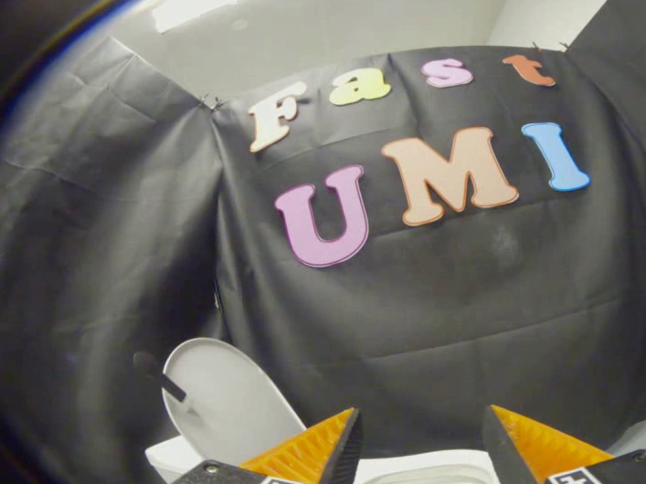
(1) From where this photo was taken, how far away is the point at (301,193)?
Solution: Approximately 810mm.
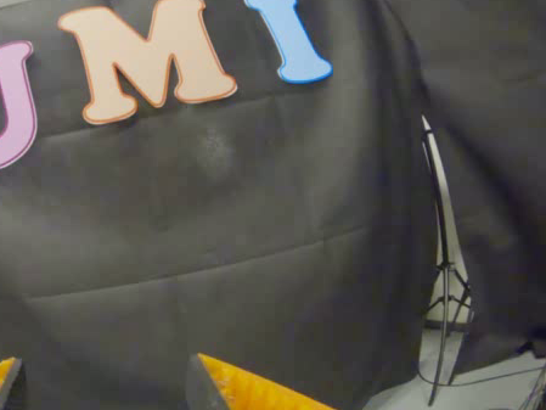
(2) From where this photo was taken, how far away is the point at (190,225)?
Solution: Approximately 676mm.
